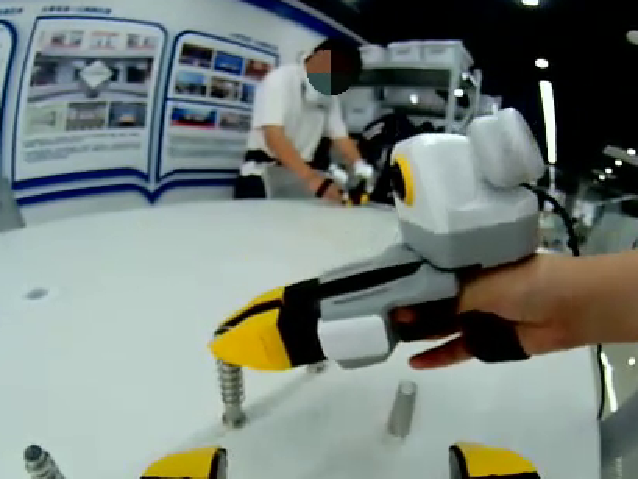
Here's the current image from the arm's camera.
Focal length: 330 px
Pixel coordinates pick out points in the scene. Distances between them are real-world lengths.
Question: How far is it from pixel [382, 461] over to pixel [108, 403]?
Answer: 20.1cm

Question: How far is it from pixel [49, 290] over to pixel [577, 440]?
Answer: 62.6cm

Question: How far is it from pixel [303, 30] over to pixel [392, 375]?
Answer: 322.1cm

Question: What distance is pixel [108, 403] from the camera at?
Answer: 18.6cm

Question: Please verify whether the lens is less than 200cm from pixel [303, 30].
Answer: no

